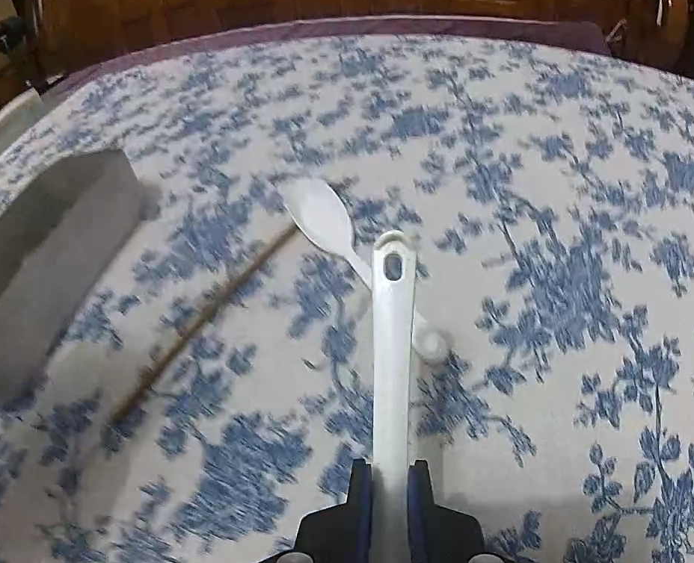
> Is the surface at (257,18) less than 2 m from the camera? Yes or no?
yes
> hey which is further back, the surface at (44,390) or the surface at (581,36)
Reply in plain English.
I think the surface at (581,36).
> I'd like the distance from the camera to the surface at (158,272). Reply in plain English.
Depth: 0.293 m.
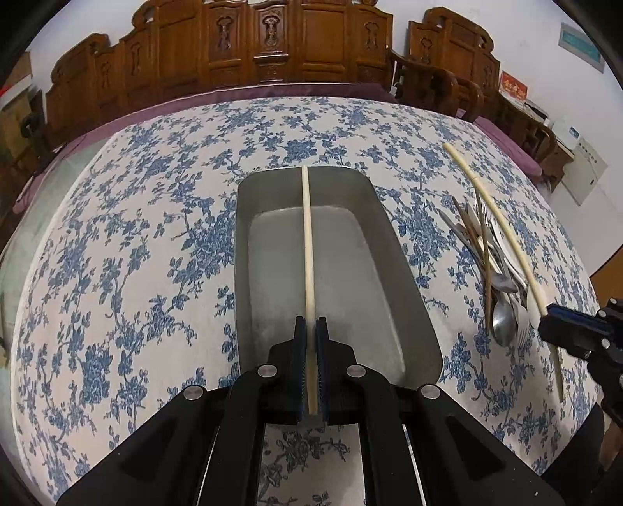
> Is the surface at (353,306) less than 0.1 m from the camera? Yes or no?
no
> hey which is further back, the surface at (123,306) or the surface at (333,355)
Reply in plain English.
I think the surface at (123,306).
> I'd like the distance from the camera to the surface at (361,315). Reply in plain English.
Depth: 0.197 m.
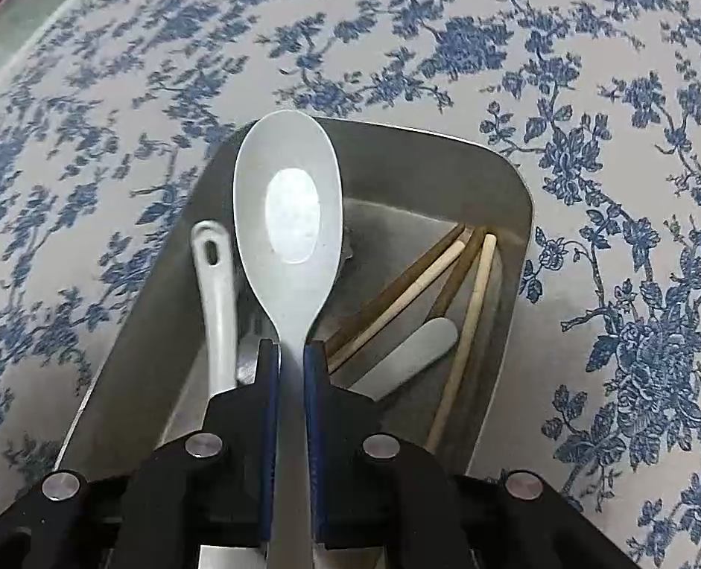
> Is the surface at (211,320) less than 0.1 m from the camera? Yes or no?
no
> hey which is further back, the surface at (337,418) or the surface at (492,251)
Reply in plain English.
I think the surface at (492,251).
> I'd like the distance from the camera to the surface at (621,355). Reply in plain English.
Depth: 0.168 m.
